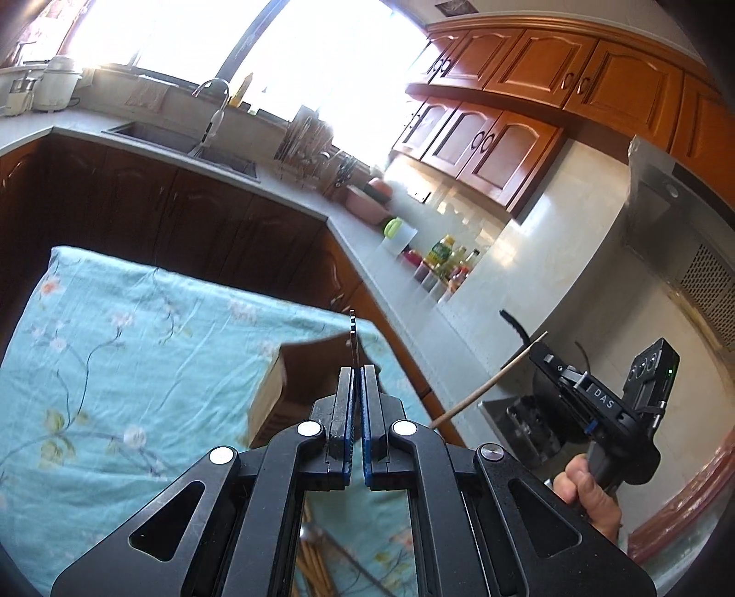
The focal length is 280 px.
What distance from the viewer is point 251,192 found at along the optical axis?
3.454ft

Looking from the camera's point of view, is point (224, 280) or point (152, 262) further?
point (224, 280)

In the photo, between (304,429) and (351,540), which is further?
(351,540)

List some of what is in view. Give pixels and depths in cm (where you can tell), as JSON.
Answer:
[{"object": "teal floral tablecloth", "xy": [115, 368], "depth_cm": 26.8}, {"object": "wooden utensil holder", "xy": [294, 381], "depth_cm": 31.1}, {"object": "thin metal fork", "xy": [353, 340]}, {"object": "chopstick", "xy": [486, 387]}]

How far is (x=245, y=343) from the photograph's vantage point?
1.508 feet

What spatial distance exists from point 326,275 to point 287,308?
1.791 ft

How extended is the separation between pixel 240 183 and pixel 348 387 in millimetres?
1133

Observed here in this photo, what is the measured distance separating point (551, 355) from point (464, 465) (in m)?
0.207

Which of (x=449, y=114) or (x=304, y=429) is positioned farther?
(x=449, y=114)

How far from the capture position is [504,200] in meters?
0.851

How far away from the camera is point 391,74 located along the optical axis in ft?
4.731

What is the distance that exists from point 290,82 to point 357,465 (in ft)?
6.208

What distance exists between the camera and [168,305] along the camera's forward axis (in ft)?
1.345

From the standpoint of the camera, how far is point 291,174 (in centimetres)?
142.6

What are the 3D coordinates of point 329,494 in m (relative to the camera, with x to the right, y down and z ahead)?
(-0.033, 0.261, 0.319)

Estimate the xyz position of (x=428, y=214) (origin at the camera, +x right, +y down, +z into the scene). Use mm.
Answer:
(427, -498, 1524)

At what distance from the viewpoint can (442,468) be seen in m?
0.063

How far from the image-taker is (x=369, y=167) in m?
1.735
